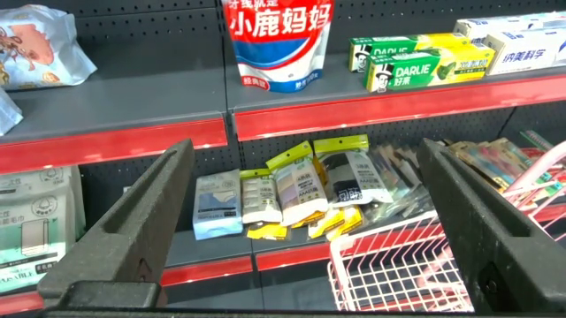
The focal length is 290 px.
Input: What depth does the camera see the spot at (533, 126) at? Measure in centimetres. Just the number.
Output: 102.0
Input: Which sits closer to the camera, the spot at (435, 283) or the spot at (301, 103), in this frame?
Output: spot at (301, 103)
Input: Depth reading at the spot at (132, 107)? Measure in centimetres. Just the number.
Output: 41.7
Input: At what distance from the camera does the spot at (66, 234) appear? Measure in centimetres. Just the number.
Output: 67.3
